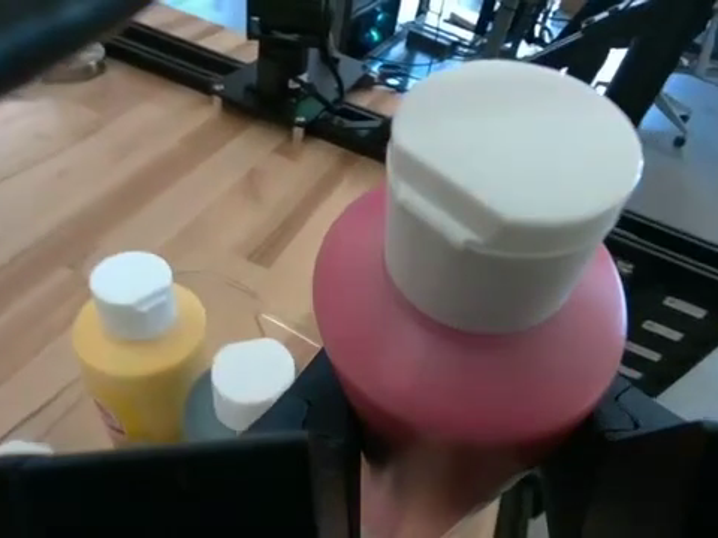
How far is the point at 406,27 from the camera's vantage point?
2695 millimetres

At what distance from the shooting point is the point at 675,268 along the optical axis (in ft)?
1.691

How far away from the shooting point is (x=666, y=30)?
38.1 cm

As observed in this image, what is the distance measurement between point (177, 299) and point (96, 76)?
517mm

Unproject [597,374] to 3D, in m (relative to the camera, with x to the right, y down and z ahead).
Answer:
(0.037, 0.016, 0.072)

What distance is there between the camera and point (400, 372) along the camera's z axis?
0.072 metres

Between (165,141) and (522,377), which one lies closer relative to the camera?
(522,377)

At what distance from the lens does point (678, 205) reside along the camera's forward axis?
229.6cm

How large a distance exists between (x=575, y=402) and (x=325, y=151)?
534mm

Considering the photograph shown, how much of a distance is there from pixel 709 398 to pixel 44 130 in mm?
1960

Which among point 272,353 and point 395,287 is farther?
point 272,353

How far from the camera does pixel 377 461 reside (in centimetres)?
9.1

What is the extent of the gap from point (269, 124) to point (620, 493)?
58.8 cm

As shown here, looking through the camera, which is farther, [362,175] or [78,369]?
[362,175]

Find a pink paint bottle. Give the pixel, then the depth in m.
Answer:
(470, 336), 0.071 m

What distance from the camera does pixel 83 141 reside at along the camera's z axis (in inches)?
20.02

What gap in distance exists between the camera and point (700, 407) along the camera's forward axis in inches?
60.91

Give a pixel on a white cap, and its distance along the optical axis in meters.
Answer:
(513,165), 0.056 meters

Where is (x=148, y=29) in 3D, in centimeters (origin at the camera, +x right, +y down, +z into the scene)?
(-28.0, -32.2, 67.1)
